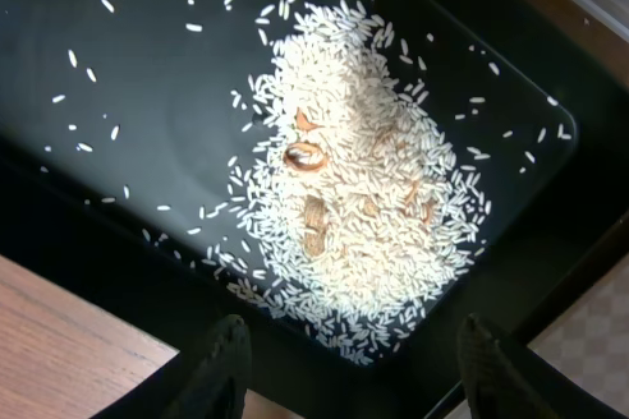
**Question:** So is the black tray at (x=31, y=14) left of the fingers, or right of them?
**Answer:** Left

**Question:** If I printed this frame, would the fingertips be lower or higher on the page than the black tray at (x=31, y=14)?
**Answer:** Lower

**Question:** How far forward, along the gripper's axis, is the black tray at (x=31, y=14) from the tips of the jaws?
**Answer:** 11.3 centimeters

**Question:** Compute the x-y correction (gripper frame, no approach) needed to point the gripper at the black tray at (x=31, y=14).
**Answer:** Left by 13.1 centimeters, then up by 6.3 centimeters

